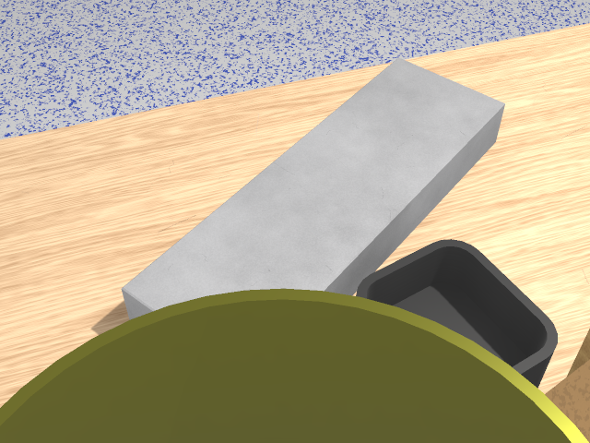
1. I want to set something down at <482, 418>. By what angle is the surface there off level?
approx. 90°
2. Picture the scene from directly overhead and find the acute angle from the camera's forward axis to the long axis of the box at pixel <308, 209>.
approx. 39°
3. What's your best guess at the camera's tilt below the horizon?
approx. 47°
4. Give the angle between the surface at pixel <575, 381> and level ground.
approx. 64°
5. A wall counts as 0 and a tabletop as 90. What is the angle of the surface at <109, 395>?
approx. 0°
